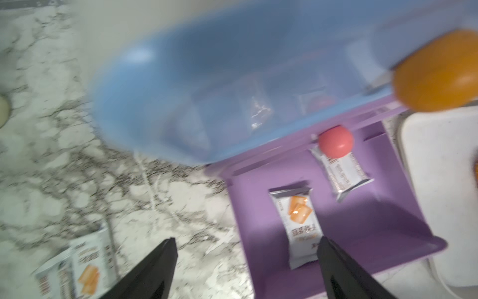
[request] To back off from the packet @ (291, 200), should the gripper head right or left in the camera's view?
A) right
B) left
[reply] B)
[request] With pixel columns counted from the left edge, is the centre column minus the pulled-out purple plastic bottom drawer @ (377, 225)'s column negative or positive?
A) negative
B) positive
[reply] A)
